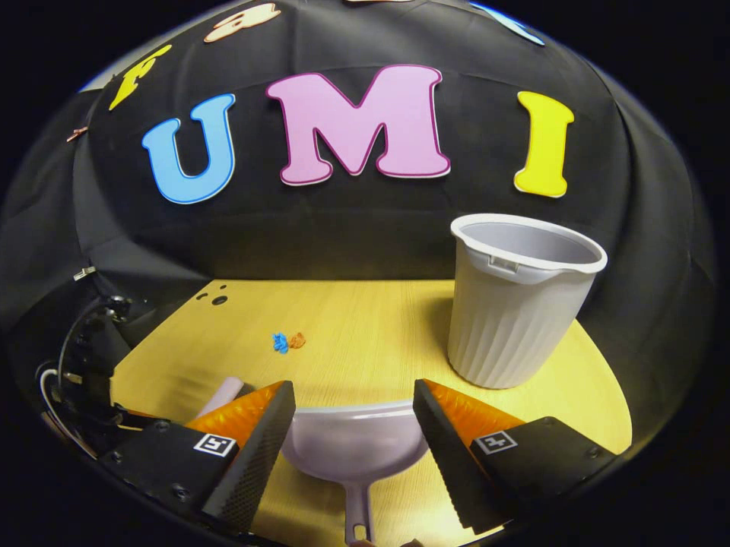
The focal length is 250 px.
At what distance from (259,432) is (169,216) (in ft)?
2.548

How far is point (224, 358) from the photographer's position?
38.9 centimetres

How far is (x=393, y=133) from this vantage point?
430mm

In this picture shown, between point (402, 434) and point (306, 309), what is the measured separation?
0.381 m

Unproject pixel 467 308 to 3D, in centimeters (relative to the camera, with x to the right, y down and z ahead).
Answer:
(12.9, 5.0, 28.5)

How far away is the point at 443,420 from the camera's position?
0.090 metres

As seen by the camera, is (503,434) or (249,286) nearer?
(503,434)

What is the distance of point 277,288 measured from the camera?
0.654m

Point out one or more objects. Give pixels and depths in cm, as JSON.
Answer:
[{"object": "dustpan", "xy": [355, 449], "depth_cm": 22.7}, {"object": "white ribbed garbage bin", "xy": [515, 301], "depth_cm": 22.2}]

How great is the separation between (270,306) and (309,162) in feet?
1.315

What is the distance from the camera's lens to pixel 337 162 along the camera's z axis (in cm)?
47.7

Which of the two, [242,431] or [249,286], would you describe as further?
[249,286]

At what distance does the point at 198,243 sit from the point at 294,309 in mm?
403

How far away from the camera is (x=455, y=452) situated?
0.221 ft

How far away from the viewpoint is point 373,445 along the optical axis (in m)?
0.231

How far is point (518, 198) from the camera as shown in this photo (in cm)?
47.8

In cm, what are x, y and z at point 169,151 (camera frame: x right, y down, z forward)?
(-52.5, -39.0, 41.9)

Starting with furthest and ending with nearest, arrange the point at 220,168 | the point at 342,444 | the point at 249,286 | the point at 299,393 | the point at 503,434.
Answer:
the point at 249,286
the point at 220,168
the point at 299,393
the point at 342,444
the point at 503,434
